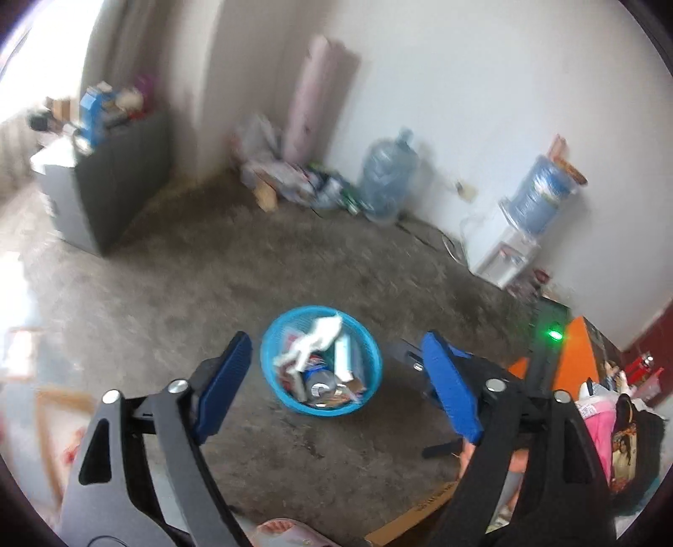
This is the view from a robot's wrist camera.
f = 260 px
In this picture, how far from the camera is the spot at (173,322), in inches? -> 25.4in
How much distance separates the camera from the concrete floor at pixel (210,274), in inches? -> 31.5in
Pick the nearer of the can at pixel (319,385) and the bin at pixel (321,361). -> The can
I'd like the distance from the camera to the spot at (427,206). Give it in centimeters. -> 141.6cm
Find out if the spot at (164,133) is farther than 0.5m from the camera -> Yes
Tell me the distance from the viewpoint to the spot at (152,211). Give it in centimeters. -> 88.7cm
